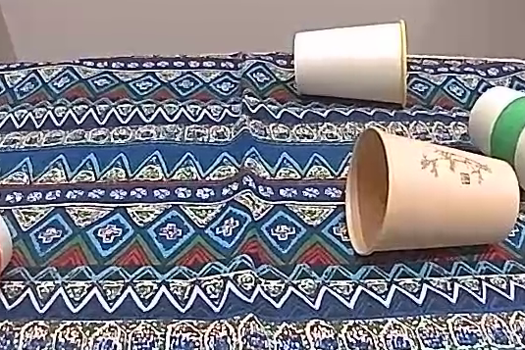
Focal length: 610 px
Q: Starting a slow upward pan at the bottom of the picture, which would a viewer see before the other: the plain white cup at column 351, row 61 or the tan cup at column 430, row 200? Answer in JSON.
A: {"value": "the tan cup"}
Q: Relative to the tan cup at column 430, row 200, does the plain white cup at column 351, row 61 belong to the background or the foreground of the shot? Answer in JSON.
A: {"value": "the background"}
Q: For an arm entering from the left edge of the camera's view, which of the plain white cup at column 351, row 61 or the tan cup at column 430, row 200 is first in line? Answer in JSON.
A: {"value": "the plain white cup"}
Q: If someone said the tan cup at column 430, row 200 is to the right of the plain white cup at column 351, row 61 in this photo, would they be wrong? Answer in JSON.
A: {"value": "no"}
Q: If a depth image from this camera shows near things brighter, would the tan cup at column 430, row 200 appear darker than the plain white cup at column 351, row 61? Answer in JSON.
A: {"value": "no"}
